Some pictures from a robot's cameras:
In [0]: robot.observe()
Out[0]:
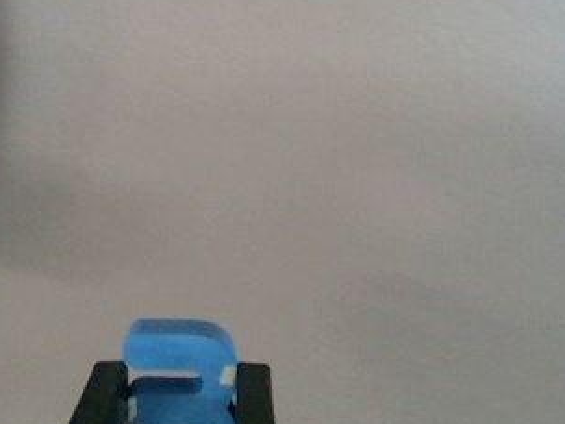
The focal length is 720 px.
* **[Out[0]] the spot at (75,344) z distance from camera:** 278 mm.
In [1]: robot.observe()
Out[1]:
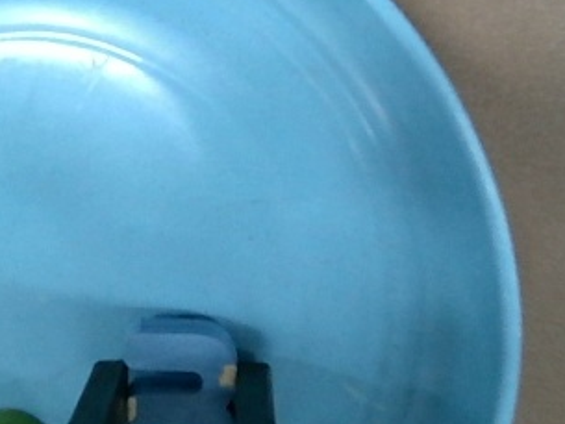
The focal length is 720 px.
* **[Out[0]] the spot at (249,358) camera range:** 282 mm.
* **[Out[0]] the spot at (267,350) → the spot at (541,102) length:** 135 mm.
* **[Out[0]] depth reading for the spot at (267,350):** 281 mm.
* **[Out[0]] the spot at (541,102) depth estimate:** 255 mm.
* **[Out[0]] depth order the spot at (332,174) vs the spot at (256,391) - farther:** The spot at (332,174).
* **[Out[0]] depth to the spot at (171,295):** 272 mm.
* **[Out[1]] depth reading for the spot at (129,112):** 154 mm.
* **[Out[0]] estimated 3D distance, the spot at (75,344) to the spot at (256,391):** 150 mm.
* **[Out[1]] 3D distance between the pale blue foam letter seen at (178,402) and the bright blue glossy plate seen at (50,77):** 75 mm.
